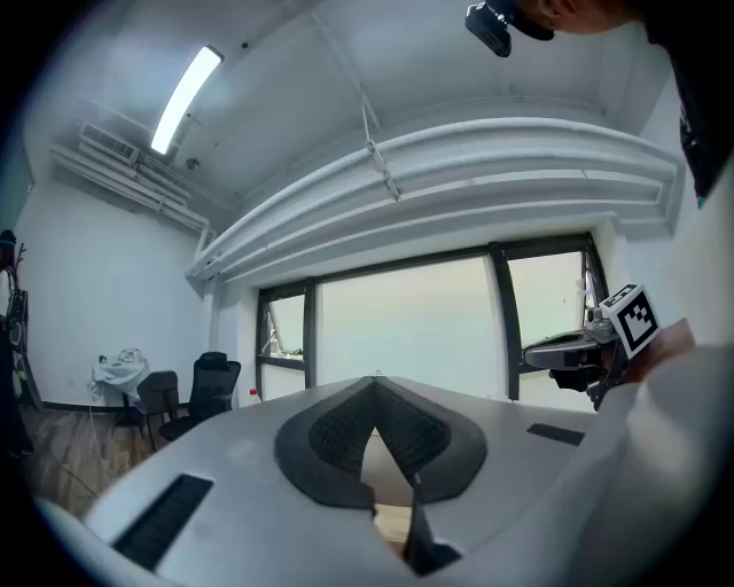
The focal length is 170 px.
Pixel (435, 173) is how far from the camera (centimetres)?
78.5 centimetres.
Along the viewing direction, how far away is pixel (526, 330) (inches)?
39.3 inches.
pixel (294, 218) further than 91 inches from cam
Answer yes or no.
No.
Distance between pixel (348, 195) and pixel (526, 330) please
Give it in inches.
60.9 inches.
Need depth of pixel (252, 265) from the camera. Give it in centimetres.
177.4 centimetres.
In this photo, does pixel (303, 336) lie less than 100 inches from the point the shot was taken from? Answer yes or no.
Yes.
